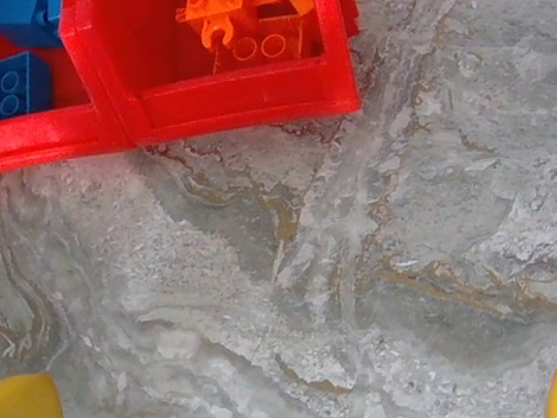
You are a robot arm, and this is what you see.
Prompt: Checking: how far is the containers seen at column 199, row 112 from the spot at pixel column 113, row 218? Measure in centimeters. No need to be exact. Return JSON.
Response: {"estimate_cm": 9}

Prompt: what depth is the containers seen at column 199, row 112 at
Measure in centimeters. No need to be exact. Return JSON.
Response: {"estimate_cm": 27}

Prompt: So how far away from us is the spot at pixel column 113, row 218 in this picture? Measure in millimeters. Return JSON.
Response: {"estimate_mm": 317}

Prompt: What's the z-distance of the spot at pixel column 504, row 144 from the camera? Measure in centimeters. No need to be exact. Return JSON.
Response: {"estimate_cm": 25}

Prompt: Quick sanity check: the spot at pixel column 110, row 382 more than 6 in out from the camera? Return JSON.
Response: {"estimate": true}

